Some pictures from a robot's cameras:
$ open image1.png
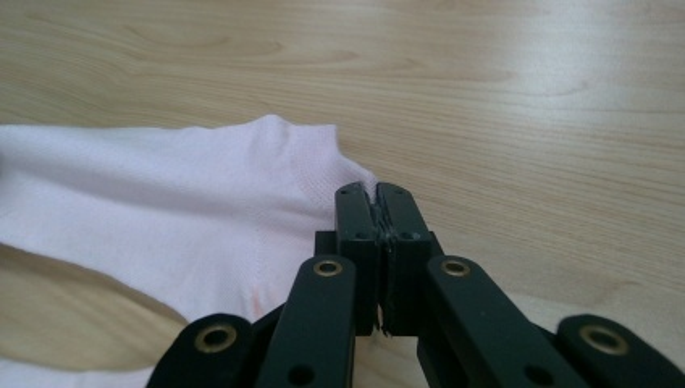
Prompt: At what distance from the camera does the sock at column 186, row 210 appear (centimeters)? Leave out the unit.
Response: 11.9

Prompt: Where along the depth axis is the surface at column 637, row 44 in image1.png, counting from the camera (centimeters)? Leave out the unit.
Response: 17.4

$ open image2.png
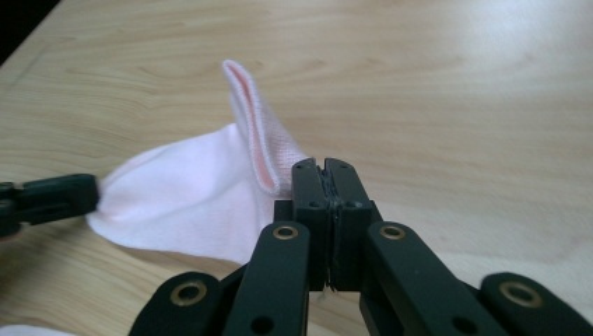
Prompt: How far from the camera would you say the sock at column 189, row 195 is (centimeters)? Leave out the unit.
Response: 18.7

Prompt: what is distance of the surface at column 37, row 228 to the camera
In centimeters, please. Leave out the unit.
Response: 22.4

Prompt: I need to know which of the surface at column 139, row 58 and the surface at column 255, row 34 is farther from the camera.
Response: surface at column 139, row 58

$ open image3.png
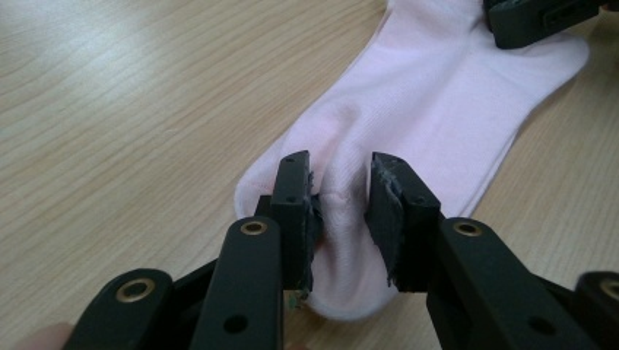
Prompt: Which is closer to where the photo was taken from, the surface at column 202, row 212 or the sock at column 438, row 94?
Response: surface at column 202, row 212

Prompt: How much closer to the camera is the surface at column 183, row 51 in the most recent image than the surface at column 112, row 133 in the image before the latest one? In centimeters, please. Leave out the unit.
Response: 10.5

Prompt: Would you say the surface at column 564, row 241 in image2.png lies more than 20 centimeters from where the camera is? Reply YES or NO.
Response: NO

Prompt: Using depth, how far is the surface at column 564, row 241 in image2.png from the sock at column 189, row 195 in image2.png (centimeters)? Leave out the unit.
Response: 18.4

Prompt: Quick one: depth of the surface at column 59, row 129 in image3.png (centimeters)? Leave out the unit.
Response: 12.0

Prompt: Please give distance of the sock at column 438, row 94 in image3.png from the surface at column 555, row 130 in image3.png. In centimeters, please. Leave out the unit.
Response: 5.9

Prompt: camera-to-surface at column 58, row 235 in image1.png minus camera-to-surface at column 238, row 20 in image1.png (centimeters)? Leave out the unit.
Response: -10.9

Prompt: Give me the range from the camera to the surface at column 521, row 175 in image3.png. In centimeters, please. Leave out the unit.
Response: 12.9

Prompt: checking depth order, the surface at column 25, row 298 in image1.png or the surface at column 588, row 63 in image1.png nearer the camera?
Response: surface at column 25, row 298 in image1.png

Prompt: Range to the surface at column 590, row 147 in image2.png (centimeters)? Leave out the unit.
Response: 13.0

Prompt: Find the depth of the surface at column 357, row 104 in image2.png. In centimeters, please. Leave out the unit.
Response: 18.2

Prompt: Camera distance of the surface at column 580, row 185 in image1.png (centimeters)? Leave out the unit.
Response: 13.6

